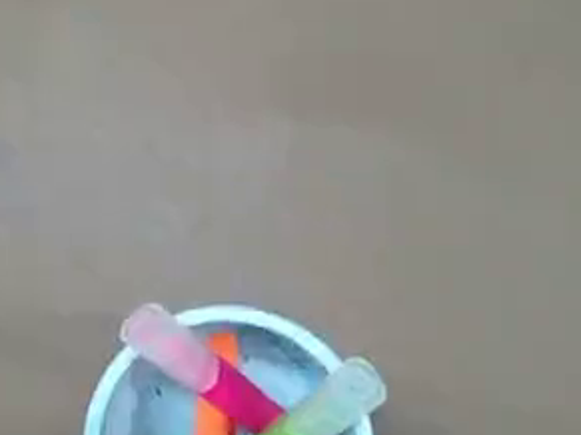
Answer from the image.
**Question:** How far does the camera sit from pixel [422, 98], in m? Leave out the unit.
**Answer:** 0.352

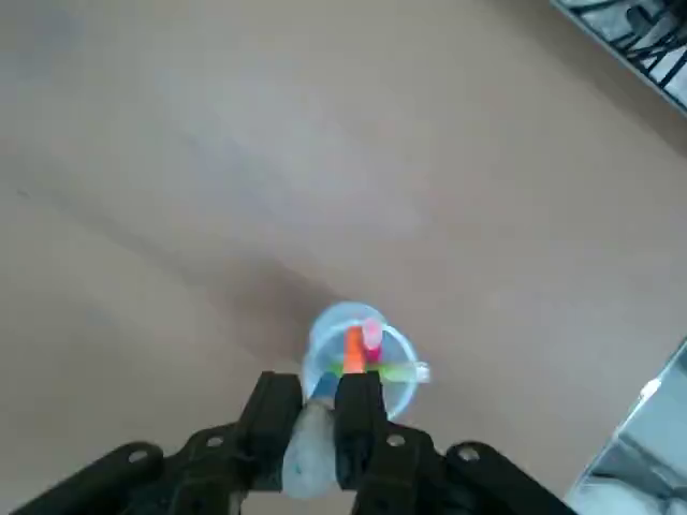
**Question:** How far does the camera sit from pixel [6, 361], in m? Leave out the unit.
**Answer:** 0.400

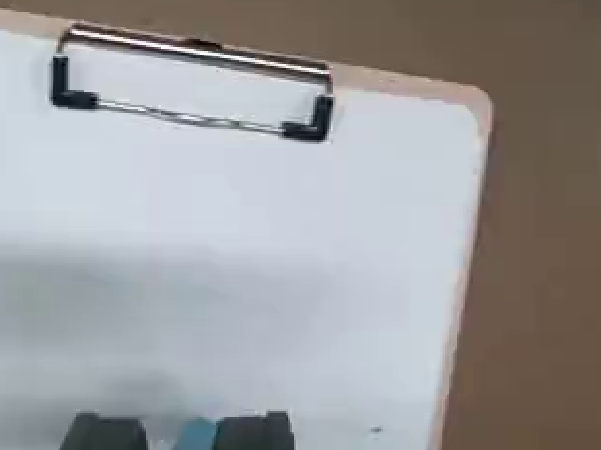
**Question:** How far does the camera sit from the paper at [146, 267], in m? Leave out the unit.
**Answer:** 0.255

